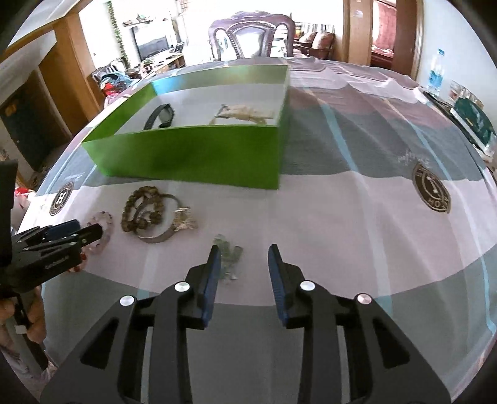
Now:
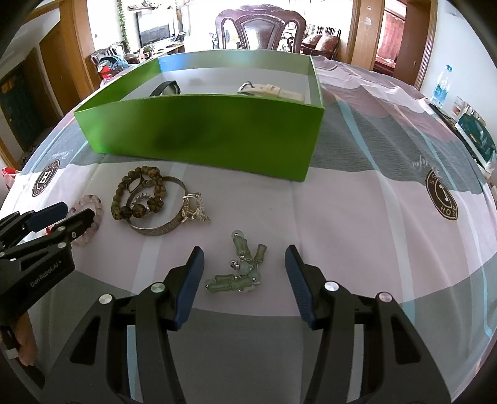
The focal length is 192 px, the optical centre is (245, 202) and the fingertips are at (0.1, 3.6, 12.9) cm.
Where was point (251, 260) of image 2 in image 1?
[229, 259]
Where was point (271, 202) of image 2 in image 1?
[249, 209]
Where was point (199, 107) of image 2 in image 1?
[185, 136]
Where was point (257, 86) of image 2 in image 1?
[231, 108]
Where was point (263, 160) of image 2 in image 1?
[239, 174]
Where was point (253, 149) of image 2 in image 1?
[230, 167]
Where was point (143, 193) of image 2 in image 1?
[145, 209]
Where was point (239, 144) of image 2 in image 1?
[218, 164]
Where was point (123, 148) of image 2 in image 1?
[128, 171]
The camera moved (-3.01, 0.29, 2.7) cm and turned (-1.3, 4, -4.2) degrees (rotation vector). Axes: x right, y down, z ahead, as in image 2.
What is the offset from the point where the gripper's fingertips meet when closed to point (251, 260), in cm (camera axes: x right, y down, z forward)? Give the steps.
In image 1: (229, 259)
Lens distortion: small
Without the rotation = (229, 259) rotated by (1.3, -4, 4.2) degrees = (212, 253)
Disparity in x = 212 - 251 = -39 px
Pixels from centre = 212 - 245 = -33 px
Depth = (focal length · move right - pixels from centre · move ahead) / disparity = (192 · (-3.01) - (-33) · 2.7) / (-39) = (-577.92 - (-89.1)) / (-39) = -488.82 / (-39) = 12.5 cm
Right of the camera ≈ 0.4 cm
Down from the camera ≈ 4.0 cm
From the fingertips = (right, down, depth) - fingertips = (0.4, 4.0, 12.5) - (0.1, 3.6, 12.9) = (0.3, 0.4, -0.4) cm
Is that point where the fingertips would close? yes
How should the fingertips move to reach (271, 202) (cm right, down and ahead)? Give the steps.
In image 1: (249, 209)
Lens distortion: small
Without the rotation = (249, 209) rotated by (1.3, -4, 4.2) degrees = (235, 204)
Disparity in x = 235 - 271 = -36 px
Pixels from centre = 235 - 245 = -10 px
Depth = (focal length · move right - pixels from centre · move ahead) / disparity = (192 · (-3.01) - (-10) · 2.7) / (-36) = (-577.92 - (-27)) / (-36) = -550.92 / (-36) = 15.3 cm
Right of the camera = (x - centre x) · depth / focal length = (271 - 245) · 15.3 / 192 = 2.1 cm
Down from the camera = (y - centre y) · depth / focal length = (202 - 202) · 15.3 / 192 = 0.0 cm
From the fingertips = (right, down, depth) - fingertips = (2.1, 0.0, 15.3) - (0.1, 3.6, 12.9) = (2.0, -3.6, 2.4) cm
Is that point where the fingertips would close? no
